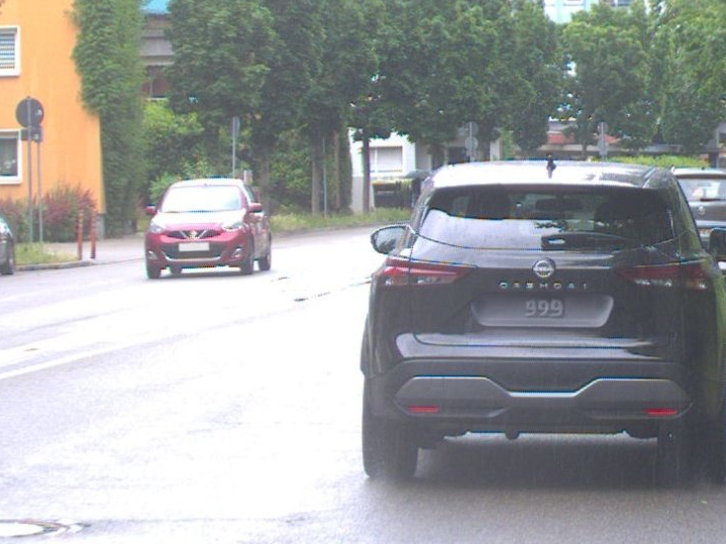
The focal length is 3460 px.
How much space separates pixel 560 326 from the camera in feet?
52.5

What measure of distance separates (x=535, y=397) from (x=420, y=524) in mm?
1071

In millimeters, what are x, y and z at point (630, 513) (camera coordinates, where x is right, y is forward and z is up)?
(1231, 15885, -1104)

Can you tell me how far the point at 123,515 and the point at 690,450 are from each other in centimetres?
267

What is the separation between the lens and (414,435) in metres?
16.2

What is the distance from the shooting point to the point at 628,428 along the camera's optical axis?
52.4 feet

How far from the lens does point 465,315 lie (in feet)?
52.7

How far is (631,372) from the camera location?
15984 millimetres

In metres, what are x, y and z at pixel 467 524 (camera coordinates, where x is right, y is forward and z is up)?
(0.46, 15.31, -1.11)

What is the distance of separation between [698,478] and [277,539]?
234 cm

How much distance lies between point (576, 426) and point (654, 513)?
21.6 inches

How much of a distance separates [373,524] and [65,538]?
1461 mm

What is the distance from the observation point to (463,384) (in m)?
16.0

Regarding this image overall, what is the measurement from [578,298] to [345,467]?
248 centimetres

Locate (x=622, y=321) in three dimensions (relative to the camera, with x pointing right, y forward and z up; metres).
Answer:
(1.19, 15.93, -0.23)

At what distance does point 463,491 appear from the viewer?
16818 millimetres

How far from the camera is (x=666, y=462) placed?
16.0 meters

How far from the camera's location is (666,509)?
52.2 ft
